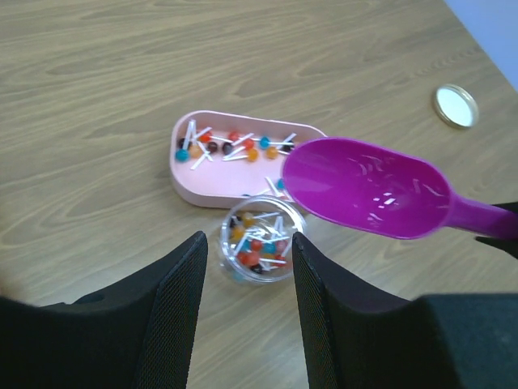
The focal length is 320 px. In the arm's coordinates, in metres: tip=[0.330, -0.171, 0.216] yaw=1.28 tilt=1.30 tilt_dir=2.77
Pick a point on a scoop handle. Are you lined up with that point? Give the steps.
Scoop handle: at (475, 216)
Spot straight below the gripper: (202, 291)
Error right in the picture: about 0.170 m
Error up in the picture: about 0.034 m
Picture right, in the arm's axes = (cos(yaw), sin(yaw)) = (cos(1.28), sin(1.28)) = (0.287, 0.958)
Picture up, in the arm's axes = (-sin(yaw), cos(yaw)) = (-0.958, 0.287)
Move = error right * picture right + error up * picture up = 0.170 * (0.287, 0.958) + 0.034 * (-0.958, 0.287) = (0.016, 0.173) m
Goal = tip + move = (0.330, -0.171) + (0.016, 0.173) = (0.346, 0.002) m
Length of the move = sqrt(0.016^2 + 0.173^2) = 0.174 m
Lined up (within 0.02 m)? 0.174 >= 0.02, so no
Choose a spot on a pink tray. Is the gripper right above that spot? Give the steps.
Pink tray: at (218, 184)
Spot straight below the gripper: (202, 291)
Error right in the picture: about 0.010 m
Error up in the picture: about 0.120 m
Picture right, in the arm's axes = (cos(yaw), sin(yaw)) = (cos(1.28), sin(1.28)) = (0.287, 0.958)
Picture up, in the arm's axes = (-sin(yaw), cos(yaw)) = (-0.958, 0.287)
Move = error right * picture right + error up * picture up = 0.010 * (0.287, 0.958) + 0.120 * (-0.958, 0.287) = (-0.112, 0.044) m
Goal = tip + move = (0.330, -0.171) + (-0.112, 0.044) = (0.218, -0.127) m
Length of the move = sqrt((-0.112)^2 + 0.044^2) = 0.120 m
Lined up (within 0.02 m)? 0.120 >= 0.02, so no
